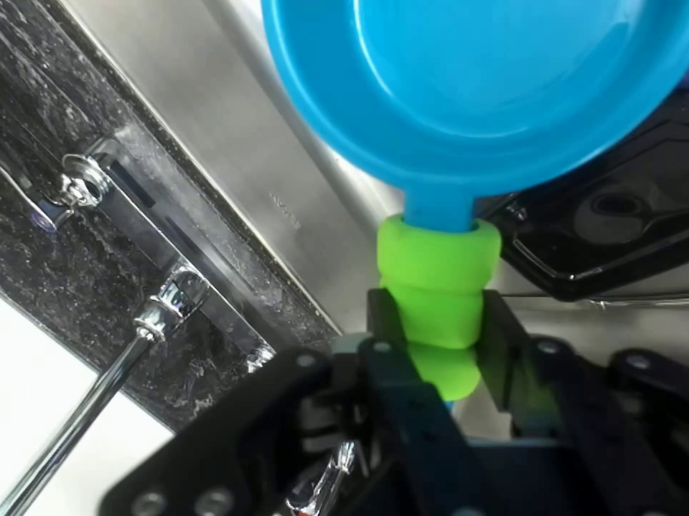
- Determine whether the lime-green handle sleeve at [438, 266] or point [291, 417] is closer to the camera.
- Point [291, 417].
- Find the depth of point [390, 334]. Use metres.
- About 0.135 m.
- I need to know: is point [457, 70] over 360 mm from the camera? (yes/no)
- No.
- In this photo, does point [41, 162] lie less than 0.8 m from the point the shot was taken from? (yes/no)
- Yes.
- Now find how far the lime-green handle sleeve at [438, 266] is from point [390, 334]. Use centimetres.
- About 2.8 cm.
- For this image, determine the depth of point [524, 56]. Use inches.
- About 6.7 in.
